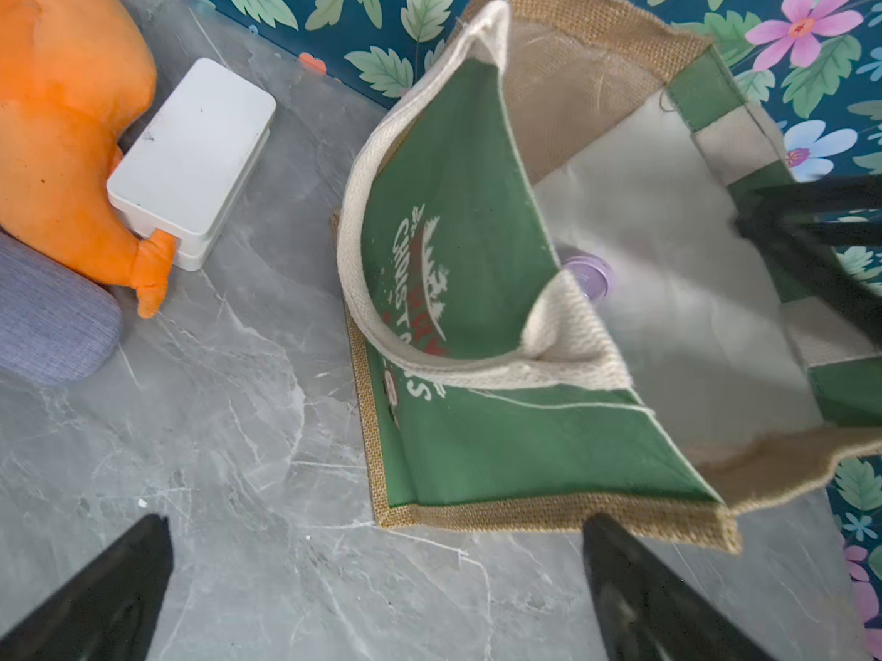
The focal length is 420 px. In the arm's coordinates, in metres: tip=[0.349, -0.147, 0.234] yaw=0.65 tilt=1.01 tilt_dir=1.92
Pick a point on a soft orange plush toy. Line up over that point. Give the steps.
Soft orange plush toy: pixel (29, 107)
Spot straight below the gripper: (238, 529)
Gap right in the image ≈ -0.161 m
Gap up in the image ≈ 0.208 m
Image right, in the arm's axes = (cos(yaw), sin(yaw)) = (cos(0.65), sin(0.65)) = (0.796, 0.605)
Image up, in the arm's axes = (-sin(yaw), cos(yaw)) = (-0.605, 0.796)
Move = gap right × image right + gap up × image up = -0.161 × (0.796, 0.605) + 0.208 × (-0.605, 0.796) = (-0.254, 0.068) m
Goal = tip + move = (0.349, -0.147) + (-0.254, 0.068) = (0.095, -0.079) m
Length of the move = √((-0.254)² + 0.068²) = 0.263 m
Lined up before moving (within 0.02 m)? 0.263 ≥ 0.02, so no
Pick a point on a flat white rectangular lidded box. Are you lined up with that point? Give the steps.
Flat white rectangular lidded box: pixel (192, 158)
Spot straight below the gripper: (238, 529)
Gap right in the image ≈ -0.073 m
Gap up in the image ≈ 0.216 m
Image right, in the arm's axes = (cos(yaw), sin(yaw)) = (cos(0.65), sin(0.65)) = (0.796, 0.605)
Image up, in the arm's axes = (-sin(yaw), cos(yaw)) = (-0.605, 0.796)
Move = gap right × image right + gap up × image up = -0.073 × (0.796, 0.605) + 0.216 × (-0.605, 0.796) = (-0.189, 0.128) m
Goal = tip + move = (0.349, -0.147) + (-0.189, 0.128) = (0.160, -0.019) m
Length of the move = √((-0.189)² + 0.128²) = 0.228 m
Lined up (within 0.02 m)? 0.228 ≥ 0.02, so no
